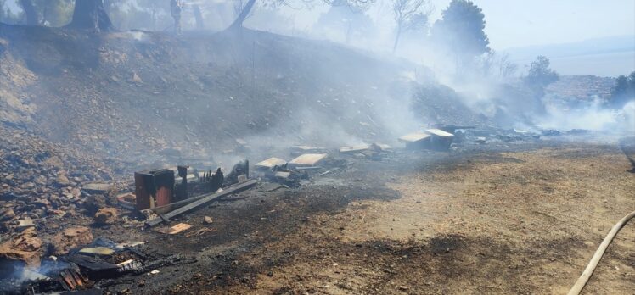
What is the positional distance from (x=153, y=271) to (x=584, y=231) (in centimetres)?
740

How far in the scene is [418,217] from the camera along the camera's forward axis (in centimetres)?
685

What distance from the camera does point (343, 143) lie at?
50.6ft

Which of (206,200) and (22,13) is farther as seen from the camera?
(22,13)

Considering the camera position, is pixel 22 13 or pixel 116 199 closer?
pixel 116 199

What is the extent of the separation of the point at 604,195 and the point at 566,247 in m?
4.04

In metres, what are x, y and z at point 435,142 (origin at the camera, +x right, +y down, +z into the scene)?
(5.21, -0.21, 14.84)

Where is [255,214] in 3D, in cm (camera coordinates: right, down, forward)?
(-129, 140, 705)

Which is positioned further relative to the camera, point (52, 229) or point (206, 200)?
point (206, 200)

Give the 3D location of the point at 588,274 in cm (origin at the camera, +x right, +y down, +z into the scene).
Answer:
(369, 173, 456)

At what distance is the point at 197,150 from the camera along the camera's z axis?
38.8 ft

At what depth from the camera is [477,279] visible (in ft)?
15.1

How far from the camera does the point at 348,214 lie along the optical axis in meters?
6.99

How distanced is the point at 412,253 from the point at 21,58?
14.6 metres

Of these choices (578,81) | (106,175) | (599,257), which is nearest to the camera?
(599,257)

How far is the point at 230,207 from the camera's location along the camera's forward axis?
7434mm

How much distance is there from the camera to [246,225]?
255 inches

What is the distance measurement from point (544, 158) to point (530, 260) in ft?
31.1

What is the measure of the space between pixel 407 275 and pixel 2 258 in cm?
533

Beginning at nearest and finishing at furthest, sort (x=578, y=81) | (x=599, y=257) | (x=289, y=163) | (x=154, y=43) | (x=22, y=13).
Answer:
(x=599, y=257) → (x=289, y=163) → (x=154, y=43) → (x=22, y=13) → (x=578, y=81)

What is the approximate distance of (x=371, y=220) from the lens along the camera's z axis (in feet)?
21.7

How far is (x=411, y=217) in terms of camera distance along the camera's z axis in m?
6.85

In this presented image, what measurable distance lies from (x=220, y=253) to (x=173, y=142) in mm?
7716
